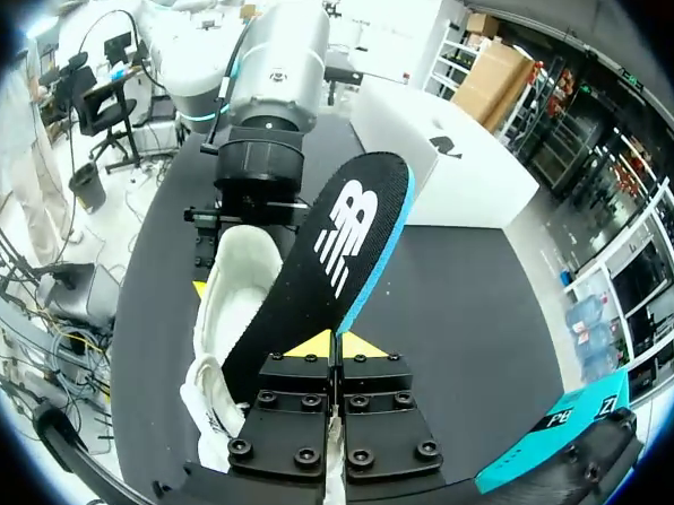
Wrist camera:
**Question:** Does the spot at pixel (322, 406) lie farther from the camera than the sneaker located at (231, 307)? Return a boolean.
**Answer:** false

**Question:** Does the insole located at (335, 251) lie farther from the camera than the spot at pixel (425, 252)? Return a boolean.
**Answer:** false

**Question:** Does the spot at pixel (233, 94) lie farther from the camera than the spot at pixel (525, 176)? Return a boolean.
**Answer:** false

